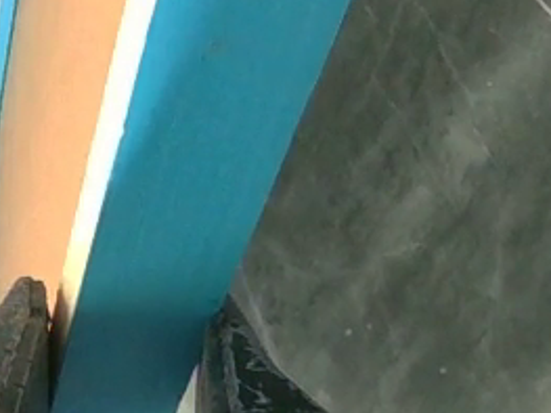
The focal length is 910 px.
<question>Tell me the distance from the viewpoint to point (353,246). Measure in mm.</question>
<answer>It's 390 millimetres away.</answer>
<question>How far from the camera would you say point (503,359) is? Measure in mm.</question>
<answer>Around 358 millimetres.</answer>
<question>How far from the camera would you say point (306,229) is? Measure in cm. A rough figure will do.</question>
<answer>I'd say 40 centimetres.</answer>
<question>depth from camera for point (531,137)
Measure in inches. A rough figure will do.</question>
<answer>The depth is 13 inches.</answer>
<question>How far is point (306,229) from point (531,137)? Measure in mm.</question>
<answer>~106 millimetres</answer>
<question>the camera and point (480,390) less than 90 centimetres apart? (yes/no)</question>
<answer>Yes.</answer>
